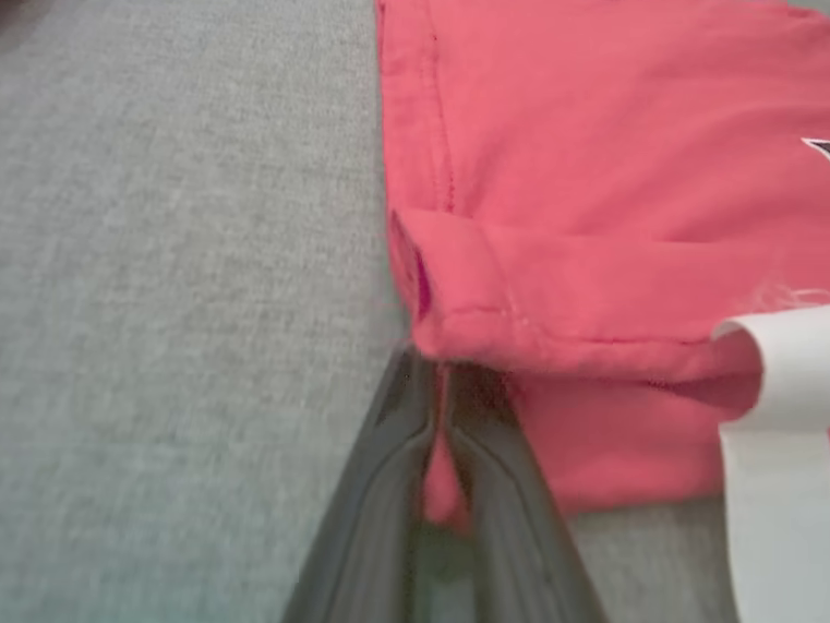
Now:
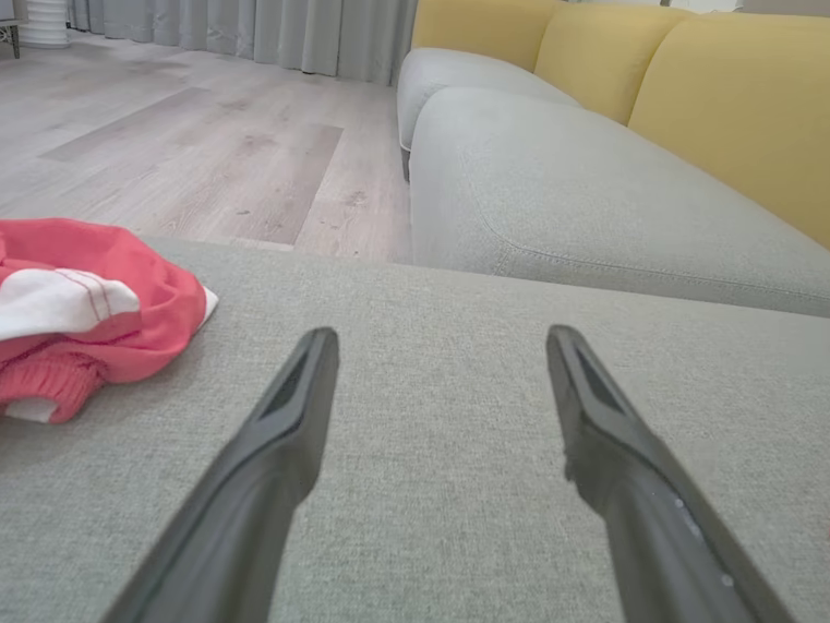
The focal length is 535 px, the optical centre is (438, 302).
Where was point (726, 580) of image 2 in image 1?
on the gripper
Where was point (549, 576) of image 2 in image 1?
hidden
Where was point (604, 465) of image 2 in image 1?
on the gripper
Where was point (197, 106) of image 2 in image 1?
out of view
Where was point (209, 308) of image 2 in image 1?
out of view
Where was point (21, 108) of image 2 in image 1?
out of view
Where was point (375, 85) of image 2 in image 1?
out of view
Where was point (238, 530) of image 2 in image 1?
on the gripper
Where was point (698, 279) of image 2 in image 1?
hidden
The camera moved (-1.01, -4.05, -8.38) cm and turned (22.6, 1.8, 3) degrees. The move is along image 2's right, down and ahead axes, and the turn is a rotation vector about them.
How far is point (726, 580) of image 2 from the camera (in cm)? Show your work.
In image 1: it moves with the camera, so can't triangulate
Estimated depth ≈ 5.9 cm
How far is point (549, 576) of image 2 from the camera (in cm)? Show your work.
In image 1: hidden, so can't triangulate
Estimated depth ≈ 18.0 cm
